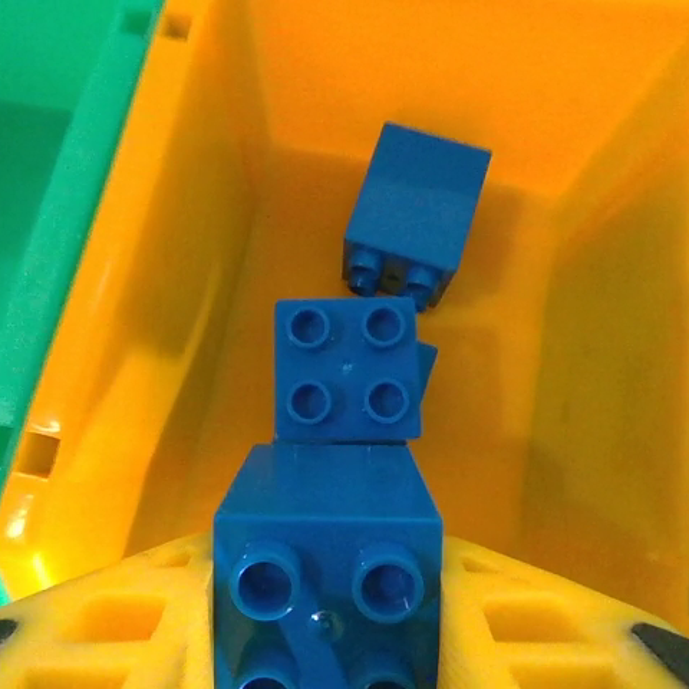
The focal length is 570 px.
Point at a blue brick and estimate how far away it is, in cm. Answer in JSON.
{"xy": [349, 366], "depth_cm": 12.1}
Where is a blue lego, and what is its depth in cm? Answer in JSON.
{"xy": [406, 233], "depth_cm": 15.1}
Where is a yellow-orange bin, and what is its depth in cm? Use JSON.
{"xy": [576, 451], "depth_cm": 14.0}
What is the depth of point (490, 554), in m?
0.082
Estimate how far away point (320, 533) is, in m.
0.077
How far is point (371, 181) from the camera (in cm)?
15.5
